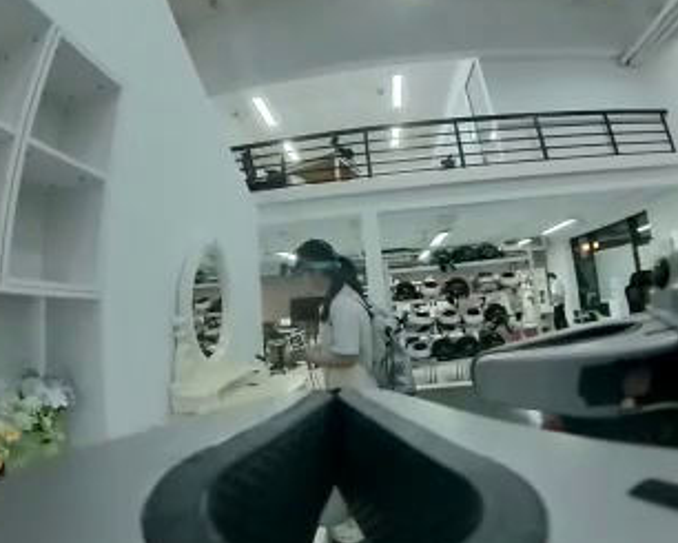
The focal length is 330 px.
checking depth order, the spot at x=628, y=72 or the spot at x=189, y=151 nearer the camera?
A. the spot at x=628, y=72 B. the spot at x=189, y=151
B
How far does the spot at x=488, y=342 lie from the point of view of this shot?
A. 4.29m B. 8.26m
A
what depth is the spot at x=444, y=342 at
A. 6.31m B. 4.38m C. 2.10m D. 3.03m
B
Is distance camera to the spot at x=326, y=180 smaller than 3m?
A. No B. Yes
A
